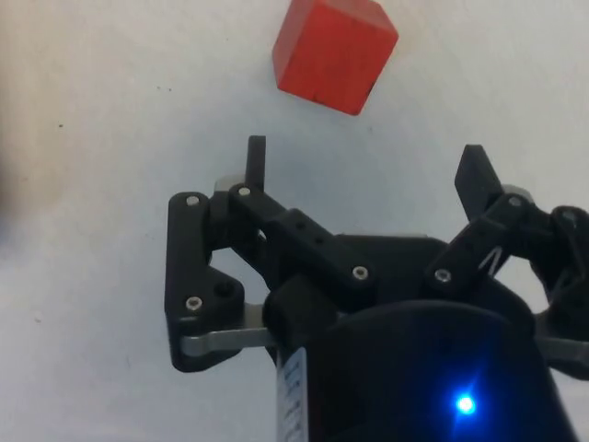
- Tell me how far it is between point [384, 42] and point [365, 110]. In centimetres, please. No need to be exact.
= 8
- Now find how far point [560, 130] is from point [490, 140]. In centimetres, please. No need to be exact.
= 5
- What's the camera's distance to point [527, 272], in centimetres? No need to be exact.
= 48
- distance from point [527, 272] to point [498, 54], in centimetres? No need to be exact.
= 20
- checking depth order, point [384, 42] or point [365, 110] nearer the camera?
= point [384, 42]
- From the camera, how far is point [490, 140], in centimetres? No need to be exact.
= 39
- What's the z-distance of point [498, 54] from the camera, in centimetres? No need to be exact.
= 35
